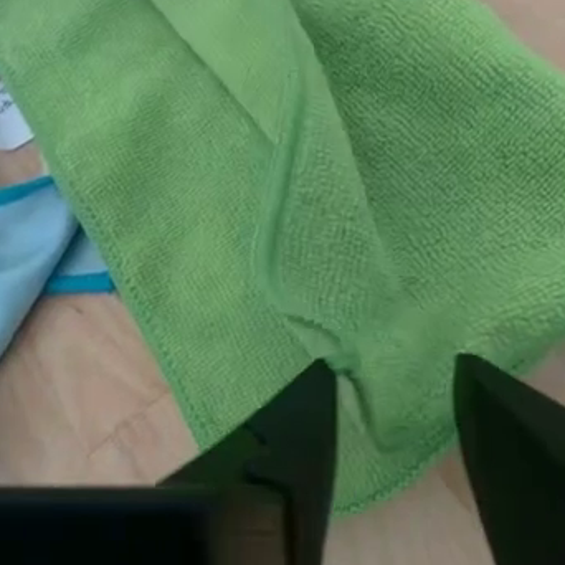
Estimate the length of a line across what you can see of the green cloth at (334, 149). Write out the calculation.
Actual span ~ 14.0 cm
Endpoints: (112, 272), (520, 47)
Span in pixels = sqrt((520 - 112)**2 + (272 - 47)**2) = 466 px
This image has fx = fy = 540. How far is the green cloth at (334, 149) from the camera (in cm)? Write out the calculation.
Depth = focal length * actual span / span in pixels = 540 * 14.0 / 466 = 16.2 cm
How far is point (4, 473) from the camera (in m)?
0.185
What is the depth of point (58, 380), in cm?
18.8
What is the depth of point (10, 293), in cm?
18.9
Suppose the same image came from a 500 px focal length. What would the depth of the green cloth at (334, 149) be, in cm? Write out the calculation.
Depth = focal length * actual span / span in pixels = 500 * 14.0 / 466 = 15.0 cm
